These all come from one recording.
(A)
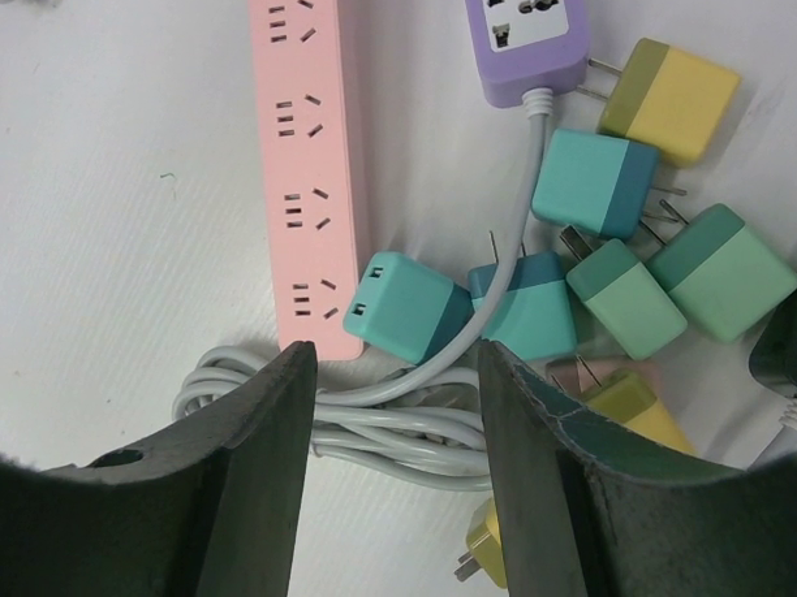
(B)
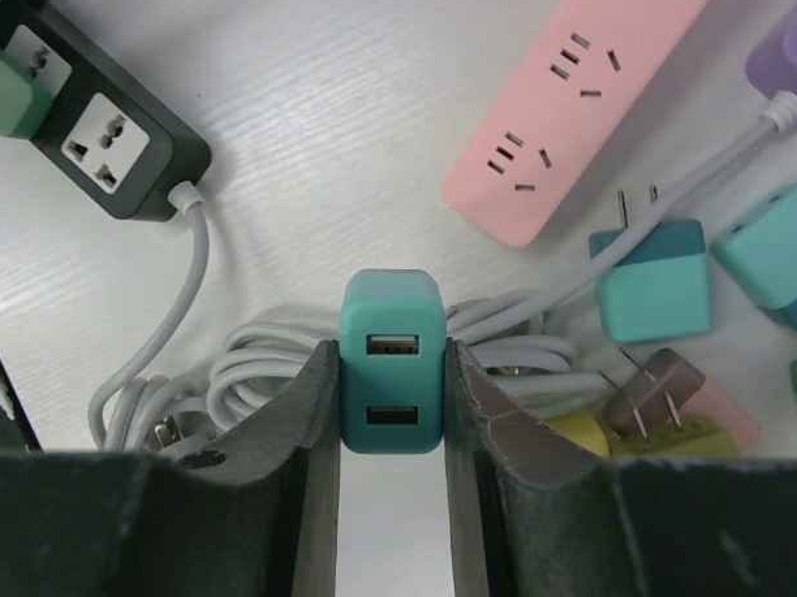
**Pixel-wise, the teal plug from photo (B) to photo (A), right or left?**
left

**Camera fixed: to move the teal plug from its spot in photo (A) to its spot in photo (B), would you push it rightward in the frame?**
yes

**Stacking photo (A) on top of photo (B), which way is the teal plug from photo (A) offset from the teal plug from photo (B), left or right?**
left

